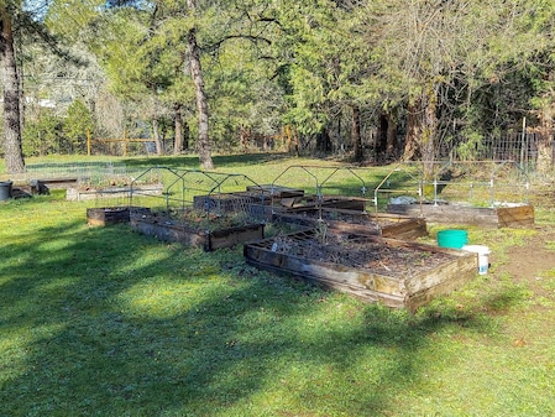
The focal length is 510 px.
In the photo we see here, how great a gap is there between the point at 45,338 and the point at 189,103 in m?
24.1

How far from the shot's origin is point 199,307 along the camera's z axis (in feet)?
14.4

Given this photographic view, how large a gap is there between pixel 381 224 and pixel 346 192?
16.7 ft

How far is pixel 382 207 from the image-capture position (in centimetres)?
919

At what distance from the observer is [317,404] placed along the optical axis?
9.33 ft

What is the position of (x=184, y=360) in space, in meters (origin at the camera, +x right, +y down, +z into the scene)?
(-0.61, 1.01, 3.38)

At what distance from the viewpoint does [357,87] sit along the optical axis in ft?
50.8

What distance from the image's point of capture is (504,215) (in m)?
7.51

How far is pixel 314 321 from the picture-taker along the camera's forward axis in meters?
4.00

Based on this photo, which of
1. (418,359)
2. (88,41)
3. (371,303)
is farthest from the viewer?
(88,41)

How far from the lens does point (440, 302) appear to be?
438 centimetres

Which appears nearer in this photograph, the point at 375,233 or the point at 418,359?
the point at 418,359

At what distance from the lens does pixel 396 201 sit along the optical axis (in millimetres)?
8837

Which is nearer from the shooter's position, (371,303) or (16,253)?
(371,303)

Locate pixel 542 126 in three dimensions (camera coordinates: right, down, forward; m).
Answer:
(6.52, -2.01, 12.51)

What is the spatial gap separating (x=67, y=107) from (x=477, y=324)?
31.3m

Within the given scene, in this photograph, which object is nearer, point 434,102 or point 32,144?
point 434,102

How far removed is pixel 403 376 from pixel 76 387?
198 cm

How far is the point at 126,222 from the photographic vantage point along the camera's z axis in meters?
7.98

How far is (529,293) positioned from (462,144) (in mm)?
11085

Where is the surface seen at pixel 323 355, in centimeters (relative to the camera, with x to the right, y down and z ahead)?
(31, 99, 344)

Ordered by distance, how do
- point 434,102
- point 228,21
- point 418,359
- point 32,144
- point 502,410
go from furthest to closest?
point 32,144 > point 228,21 > point 434,102 > point 418,359 > point 502,410

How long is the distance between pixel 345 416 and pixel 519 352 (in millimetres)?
1506
